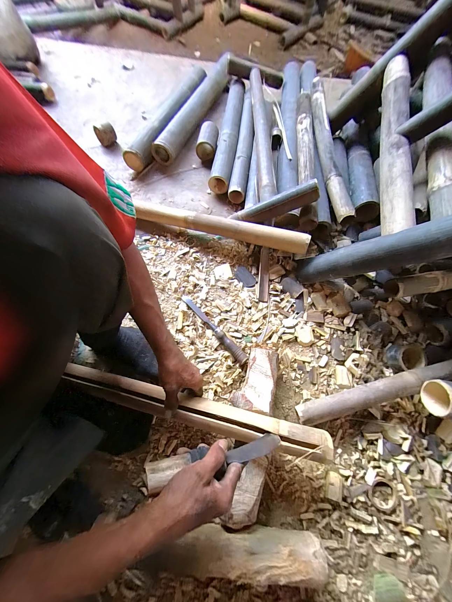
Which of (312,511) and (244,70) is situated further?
(244,70)

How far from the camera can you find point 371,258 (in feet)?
1.490

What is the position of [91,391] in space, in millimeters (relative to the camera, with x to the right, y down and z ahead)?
(-290, 196, 451)

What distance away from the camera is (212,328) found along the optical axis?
1.828ft

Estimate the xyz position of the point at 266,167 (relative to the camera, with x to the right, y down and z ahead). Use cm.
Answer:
(12.4, -41.1, 64.4)

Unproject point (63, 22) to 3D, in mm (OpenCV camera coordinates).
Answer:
(-1049, -1804, 1353)

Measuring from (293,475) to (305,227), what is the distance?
2.002 feet

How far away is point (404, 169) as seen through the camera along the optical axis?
0.471 metres

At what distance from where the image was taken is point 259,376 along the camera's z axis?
1.574 ft

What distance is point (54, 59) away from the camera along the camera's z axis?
1004 millimetres

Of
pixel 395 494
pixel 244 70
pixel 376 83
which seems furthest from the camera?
pixel 244 70

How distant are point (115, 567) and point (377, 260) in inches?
24.50

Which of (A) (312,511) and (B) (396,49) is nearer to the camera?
(A) (312,511)

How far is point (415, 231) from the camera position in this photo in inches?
15.66

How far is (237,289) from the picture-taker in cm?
61.2

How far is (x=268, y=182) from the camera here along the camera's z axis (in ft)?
2.055

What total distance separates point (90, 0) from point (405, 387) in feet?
10.076

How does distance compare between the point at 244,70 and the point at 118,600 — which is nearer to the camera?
the point at 118,600

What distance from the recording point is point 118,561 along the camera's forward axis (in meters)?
0.225

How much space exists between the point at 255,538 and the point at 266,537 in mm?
21

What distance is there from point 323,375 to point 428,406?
0.648 ft

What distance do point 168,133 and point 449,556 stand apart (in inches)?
51.44

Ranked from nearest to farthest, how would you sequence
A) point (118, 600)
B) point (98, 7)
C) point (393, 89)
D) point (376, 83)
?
point (118, 600), point (393, 89), point (376, 83), point (98, 7)
